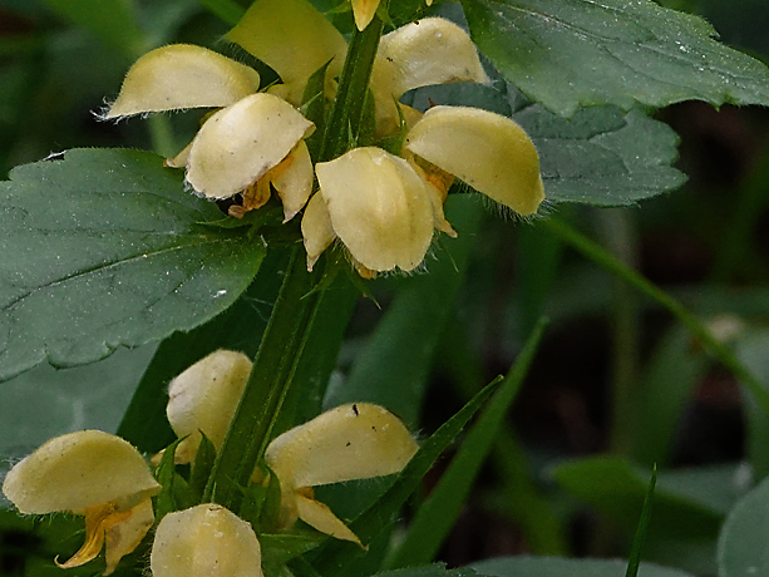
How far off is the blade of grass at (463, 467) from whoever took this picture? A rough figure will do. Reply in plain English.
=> The blade of grass at (463, 467) sits about 0.21 m away.
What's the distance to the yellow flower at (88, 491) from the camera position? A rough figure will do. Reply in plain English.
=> I'd estimate 0.17 m.
